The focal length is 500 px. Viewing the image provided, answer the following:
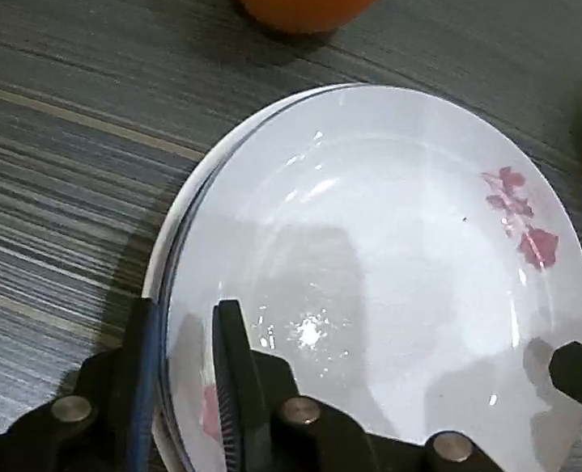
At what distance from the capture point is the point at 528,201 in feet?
0.628

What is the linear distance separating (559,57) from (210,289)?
296 millimetres

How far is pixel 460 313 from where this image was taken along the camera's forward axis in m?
0.183

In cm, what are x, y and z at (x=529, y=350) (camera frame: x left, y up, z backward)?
(-9.9, -4.8, -18.4)

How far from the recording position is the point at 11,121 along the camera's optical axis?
6.68 inches

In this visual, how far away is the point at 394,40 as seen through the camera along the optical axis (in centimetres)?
24.3

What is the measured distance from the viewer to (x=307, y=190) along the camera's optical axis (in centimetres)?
16.2

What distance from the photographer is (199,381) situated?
0.127 m

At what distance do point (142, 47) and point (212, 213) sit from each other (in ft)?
0.348

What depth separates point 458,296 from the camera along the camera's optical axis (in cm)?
18.4

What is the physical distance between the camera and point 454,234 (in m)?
0.188

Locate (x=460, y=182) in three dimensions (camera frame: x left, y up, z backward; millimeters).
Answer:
(-68, 19, -189)

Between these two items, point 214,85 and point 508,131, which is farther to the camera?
point 508,131

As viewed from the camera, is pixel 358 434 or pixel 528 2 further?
pixel 528 2

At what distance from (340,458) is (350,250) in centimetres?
10.3

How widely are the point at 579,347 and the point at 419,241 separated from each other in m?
0.076

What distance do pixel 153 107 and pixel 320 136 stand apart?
0.075m

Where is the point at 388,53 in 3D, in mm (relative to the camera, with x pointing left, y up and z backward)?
(-53, 90, -239)

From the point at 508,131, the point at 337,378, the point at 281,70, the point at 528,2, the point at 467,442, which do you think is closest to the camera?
the point at 467,442

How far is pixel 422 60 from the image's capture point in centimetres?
24.5

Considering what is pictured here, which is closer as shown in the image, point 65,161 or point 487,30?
point 65,161

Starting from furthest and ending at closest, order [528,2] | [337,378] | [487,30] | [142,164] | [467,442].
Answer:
[528,2], [487,30], [142,164], [337,378], [467,442]

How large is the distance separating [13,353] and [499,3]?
0.337 m
